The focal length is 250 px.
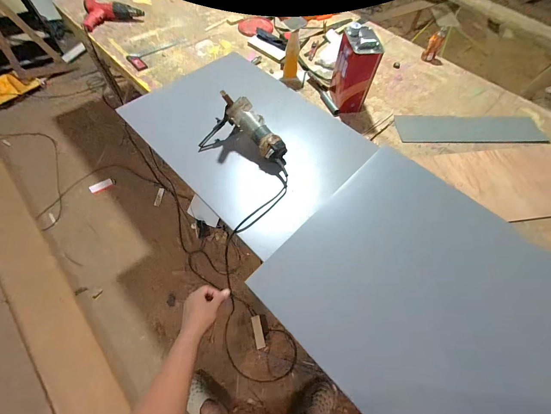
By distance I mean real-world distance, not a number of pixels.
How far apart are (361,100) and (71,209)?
6.286 ft

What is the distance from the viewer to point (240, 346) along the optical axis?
1357 millimetres

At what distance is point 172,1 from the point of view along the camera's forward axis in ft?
4.69

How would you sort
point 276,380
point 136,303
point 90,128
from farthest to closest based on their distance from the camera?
1. point 90,128
2. point 136,303
3. point 276,380

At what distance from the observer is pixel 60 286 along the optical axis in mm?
1429

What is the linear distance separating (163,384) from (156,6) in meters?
1.79

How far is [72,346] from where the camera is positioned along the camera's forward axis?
4.173 ft

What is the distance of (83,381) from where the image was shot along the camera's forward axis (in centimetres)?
119.4

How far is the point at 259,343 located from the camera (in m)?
1.37

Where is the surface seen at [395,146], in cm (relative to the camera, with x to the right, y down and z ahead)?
(45.5, -23.1, 96.5)

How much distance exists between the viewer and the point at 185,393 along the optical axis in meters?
0.44

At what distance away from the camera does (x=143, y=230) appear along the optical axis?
1.80 meters

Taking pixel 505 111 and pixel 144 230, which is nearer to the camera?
pixel 505 111

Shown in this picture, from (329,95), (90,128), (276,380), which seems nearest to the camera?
(329,95)

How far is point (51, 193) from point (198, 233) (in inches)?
44.33

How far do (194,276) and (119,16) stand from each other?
146.8 cm

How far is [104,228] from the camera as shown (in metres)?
1.78

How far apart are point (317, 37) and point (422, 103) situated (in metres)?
0.67

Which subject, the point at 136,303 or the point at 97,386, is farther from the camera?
the point at 136,303

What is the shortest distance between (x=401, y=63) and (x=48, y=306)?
2236mm

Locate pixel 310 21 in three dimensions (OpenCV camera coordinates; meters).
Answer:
(0.199, -1.038, 1.428)

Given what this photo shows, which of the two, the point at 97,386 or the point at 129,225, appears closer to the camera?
the point at 97,386

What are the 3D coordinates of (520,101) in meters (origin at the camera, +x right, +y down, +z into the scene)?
(1.097, -0.473, 1.140)
